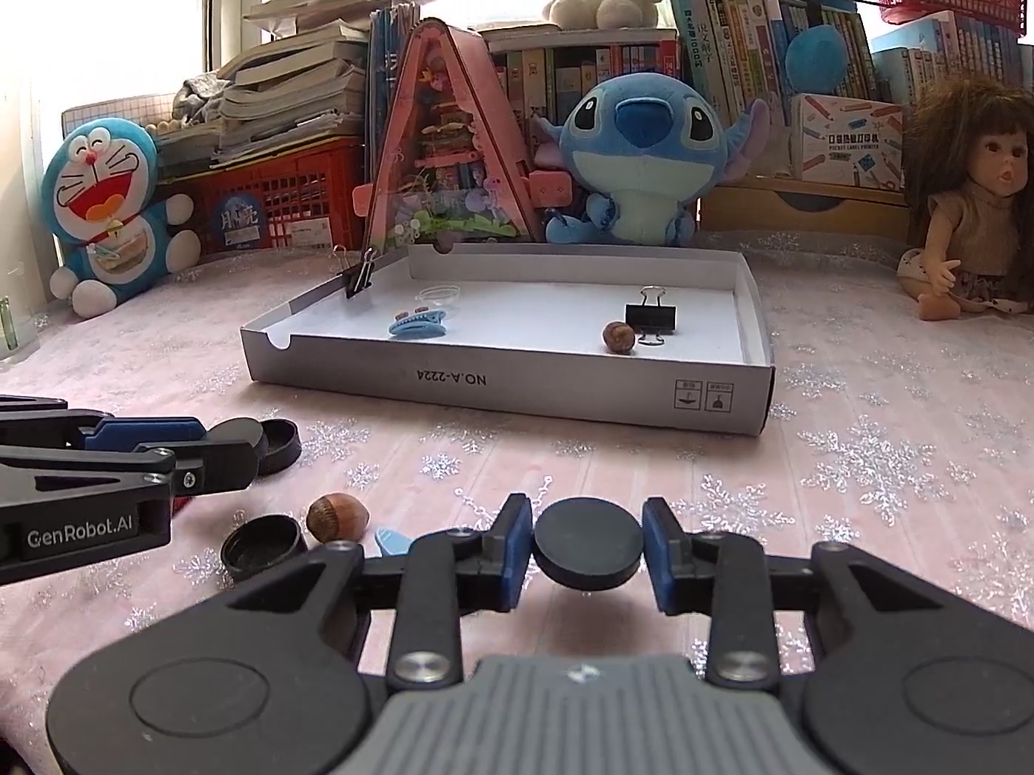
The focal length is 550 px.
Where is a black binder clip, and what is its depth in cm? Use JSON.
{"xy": [651, 320], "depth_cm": 35.8}
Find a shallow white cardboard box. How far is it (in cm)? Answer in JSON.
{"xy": [548, 297], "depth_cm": 43.1}
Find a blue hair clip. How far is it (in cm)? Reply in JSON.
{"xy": [425, 323], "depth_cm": 35.4}
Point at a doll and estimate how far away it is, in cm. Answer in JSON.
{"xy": [984, 173], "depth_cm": 38.0}
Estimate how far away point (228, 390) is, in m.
0.29
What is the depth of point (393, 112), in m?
0.44
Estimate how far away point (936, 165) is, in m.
0.41
